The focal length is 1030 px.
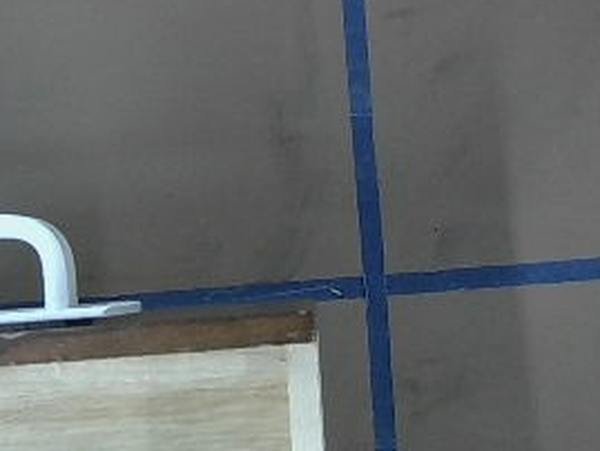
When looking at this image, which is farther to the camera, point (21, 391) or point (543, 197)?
point (543, 197)

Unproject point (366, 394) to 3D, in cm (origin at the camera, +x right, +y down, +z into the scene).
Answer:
(3.1, 7.7, 47.4)

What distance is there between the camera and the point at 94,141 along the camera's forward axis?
0.465 meters

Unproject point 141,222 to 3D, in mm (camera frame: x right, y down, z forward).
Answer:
(-71, -2, 468)

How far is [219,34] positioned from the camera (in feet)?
1.502

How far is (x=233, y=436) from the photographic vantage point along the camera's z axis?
35.9 cm

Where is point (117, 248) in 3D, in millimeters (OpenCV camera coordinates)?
(-82, 10, 470)

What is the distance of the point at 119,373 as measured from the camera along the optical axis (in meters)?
0.304

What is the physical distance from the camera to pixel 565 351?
46.9cm

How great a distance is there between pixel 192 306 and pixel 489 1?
19.1 centimetres

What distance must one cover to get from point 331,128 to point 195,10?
80mm

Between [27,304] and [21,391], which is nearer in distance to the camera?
[21,391]

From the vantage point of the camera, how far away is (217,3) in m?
0.456

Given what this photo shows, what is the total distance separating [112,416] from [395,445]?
0.164 m

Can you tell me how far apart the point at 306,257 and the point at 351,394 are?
6.6cm

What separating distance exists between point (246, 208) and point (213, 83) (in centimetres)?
5.8

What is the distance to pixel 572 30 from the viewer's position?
1.486ft

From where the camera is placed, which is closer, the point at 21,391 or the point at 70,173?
the point at 21,391

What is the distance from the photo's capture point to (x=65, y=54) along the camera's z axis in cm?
46.1

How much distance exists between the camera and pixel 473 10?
45.3 cm

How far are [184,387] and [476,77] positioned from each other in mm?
197
